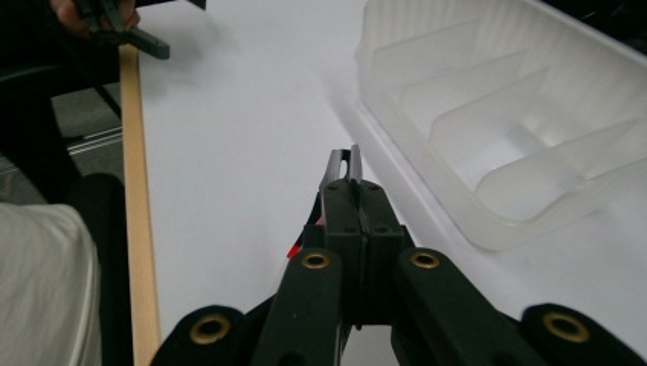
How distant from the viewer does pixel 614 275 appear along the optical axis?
0.759 ft

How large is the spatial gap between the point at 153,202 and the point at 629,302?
362 millimetres

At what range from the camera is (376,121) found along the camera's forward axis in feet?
1.095

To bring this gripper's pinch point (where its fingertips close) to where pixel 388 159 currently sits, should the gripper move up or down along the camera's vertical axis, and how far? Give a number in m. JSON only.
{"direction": "up", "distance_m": 0.028}

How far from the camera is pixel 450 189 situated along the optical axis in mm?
235

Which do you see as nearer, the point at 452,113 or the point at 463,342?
the point at 463,342

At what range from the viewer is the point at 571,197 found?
0.198 m

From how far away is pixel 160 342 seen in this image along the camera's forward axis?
21.7cm

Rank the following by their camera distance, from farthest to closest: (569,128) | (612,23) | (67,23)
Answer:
(612,23) > (67,23) > (569,128)

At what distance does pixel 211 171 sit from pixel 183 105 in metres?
0.108

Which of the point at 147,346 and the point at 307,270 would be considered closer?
the point at 307,270

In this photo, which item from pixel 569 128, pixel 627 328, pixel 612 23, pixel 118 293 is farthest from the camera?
pixel 612 23

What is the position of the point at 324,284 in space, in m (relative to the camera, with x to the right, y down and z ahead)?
(0.000, 0.019, 0.063)

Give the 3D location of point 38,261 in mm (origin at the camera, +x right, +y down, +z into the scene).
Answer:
(-235, 65, 272)

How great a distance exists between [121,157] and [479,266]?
137.0cm

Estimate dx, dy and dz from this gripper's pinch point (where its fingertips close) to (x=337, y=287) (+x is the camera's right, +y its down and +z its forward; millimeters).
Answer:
(-6, 13, -51)

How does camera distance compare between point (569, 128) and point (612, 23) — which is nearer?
point (569, 128)

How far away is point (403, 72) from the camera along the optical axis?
1.075 ft

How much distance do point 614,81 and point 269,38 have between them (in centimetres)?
36.6

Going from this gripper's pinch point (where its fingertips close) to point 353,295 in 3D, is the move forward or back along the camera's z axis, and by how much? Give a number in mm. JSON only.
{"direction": "back", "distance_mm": 32}

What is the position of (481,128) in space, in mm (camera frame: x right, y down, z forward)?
(134, -45, 279)

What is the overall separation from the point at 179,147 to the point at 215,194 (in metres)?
0.076

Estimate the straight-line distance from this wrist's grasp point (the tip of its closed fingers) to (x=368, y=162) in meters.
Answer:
0.195

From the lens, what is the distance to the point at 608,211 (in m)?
0.263

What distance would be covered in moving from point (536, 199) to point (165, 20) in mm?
517

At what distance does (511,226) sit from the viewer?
199 mm

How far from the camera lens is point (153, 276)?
244 mm
